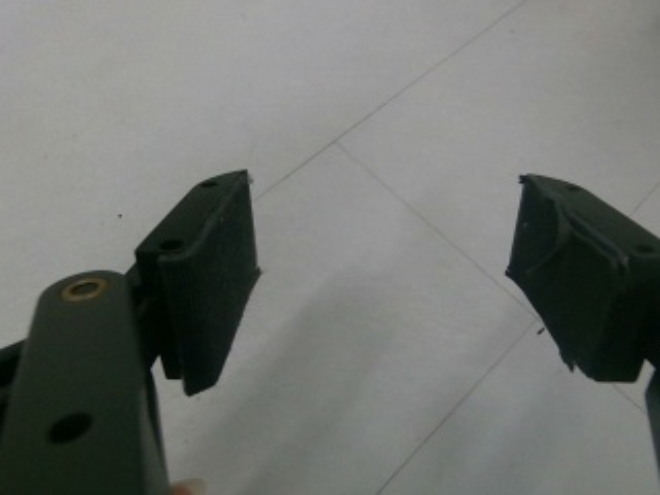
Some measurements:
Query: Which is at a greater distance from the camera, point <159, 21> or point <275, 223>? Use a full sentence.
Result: Of point <159, 21> and point <275, 223>, the one farther from the camera is point <159, 21>.
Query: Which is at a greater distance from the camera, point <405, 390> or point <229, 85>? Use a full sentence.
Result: Of point <405, 390> and point <229, 85>, the one farther from the camera is point <229, 85>.
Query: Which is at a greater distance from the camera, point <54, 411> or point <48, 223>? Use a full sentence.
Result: Of point <54, 411> and point <48, 223>, the one farther from the camera is point <48, 223>.
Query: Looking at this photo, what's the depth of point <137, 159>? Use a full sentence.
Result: Point <137, 159> appears at a camera distance of 16.8 cm.
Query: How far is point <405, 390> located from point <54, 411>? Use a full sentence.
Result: The actual distance between point <405, 390> and point <54, 411> is close to 9.1 cm.
